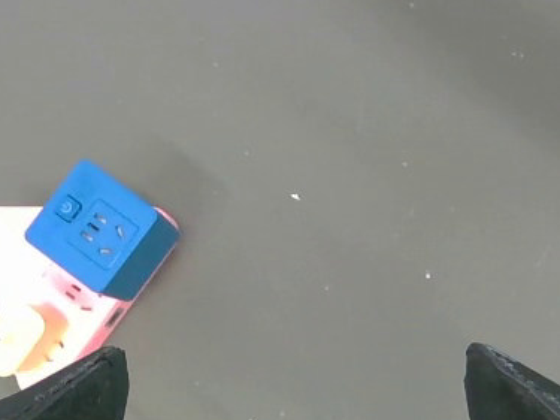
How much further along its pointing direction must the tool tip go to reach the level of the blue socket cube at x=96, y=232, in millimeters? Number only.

156

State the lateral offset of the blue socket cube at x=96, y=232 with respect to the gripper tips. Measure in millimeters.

114 to the left

